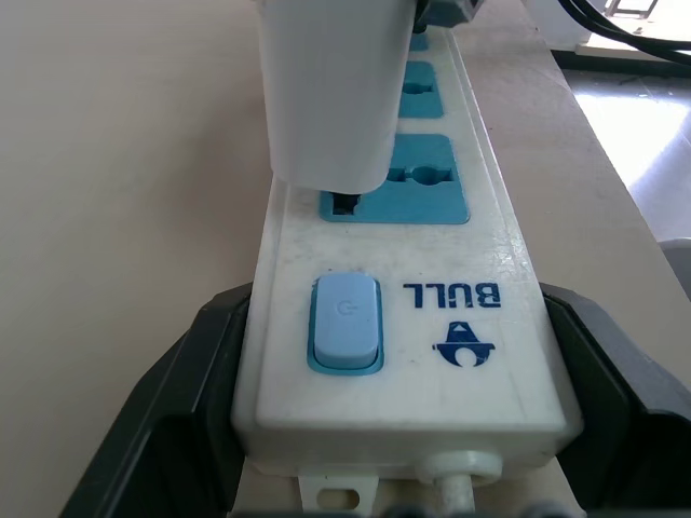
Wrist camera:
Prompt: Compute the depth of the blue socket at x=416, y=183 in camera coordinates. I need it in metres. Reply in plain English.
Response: The blue socket at x=416, y=183 lies at roughly 0.103 metres from the camera.

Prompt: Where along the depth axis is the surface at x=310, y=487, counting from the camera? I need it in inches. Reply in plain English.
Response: In this image, the depth of the surface at x=310, y=487 is roughly 3.3 inches.

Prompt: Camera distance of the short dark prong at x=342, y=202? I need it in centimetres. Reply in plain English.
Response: The z-distance from the camera to the short dark prong at x=342, y=202 is 9.7 centimetres.

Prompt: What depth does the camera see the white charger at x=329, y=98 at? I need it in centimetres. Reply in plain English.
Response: From the lens, the white charger at x=329, y=98 is about 7.0 centimetres away.

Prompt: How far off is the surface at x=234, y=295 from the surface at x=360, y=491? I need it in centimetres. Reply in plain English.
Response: The segment joining the surface at x=360, y=491 and the surface at x=234, y=295 has a length of 4.7 centimetres.

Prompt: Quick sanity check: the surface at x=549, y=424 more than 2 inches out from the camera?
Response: Yes

